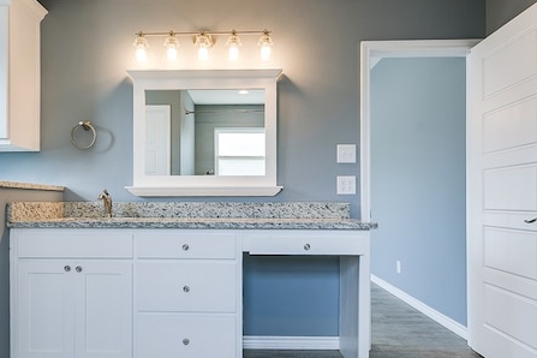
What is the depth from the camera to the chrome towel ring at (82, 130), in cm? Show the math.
Edges: (83, 120), (83, 150)
Real size across the view ≈ 19.7 cm
Apparent size = 150 - 120 = 30 px
Focal length ≈ 400 px
Distance from the camera = focal length × real size / apparent size = 400 × 19.7 / 30 = 262.7 cm
